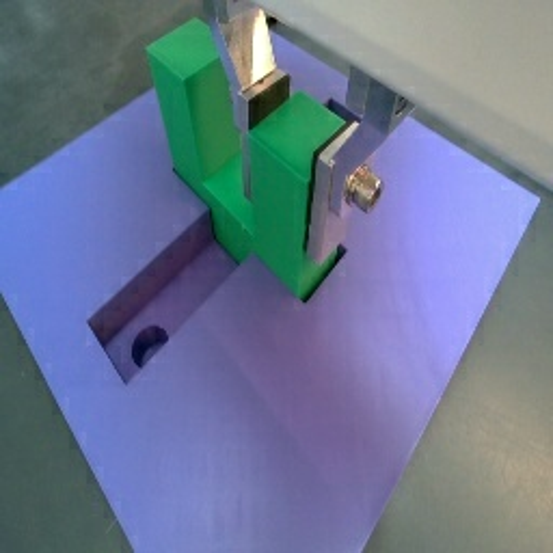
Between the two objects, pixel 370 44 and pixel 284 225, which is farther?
pixel 284 225

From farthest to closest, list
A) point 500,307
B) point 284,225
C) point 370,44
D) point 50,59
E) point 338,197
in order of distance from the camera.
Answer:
point 50,59 > point 500,307 > point 284,225 > point 338,197 > point 370,44

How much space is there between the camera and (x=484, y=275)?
0.165 m

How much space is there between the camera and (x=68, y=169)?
202 mm

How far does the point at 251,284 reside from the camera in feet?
0.539

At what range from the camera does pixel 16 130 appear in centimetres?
26.3

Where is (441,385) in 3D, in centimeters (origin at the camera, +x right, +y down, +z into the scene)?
(7.2, 3.4, 14.1)

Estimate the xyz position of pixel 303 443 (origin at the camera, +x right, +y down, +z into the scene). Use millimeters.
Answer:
(13, 48, 131)

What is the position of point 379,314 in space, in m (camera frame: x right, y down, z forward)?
(0.050, 0.012, 0.156)

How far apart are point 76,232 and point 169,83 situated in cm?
7.9

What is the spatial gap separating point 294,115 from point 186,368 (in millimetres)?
90

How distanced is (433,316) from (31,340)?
183 millimetres

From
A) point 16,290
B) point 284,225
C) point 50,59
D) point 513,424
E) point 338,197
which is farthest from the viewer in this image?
point 50,59

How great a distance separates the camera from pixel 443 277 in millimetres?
165

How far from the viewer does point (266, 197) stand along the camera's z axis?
0.141 metres

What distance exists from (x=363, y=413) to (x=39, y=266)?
0.165 metres

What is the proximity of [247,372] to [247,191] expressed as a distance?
61 millimetres

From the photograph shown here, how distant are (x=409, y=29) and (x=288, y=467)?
0.365ft

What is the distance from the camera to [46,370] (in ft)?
0.475

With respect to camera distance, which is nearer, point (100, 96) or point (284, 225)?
point (284, 225)

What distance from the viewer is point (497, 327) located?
21.3 centimetres

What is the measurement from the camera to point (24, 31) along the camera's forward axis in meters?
0.264

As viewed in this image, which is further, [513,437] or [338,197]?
[513,437]
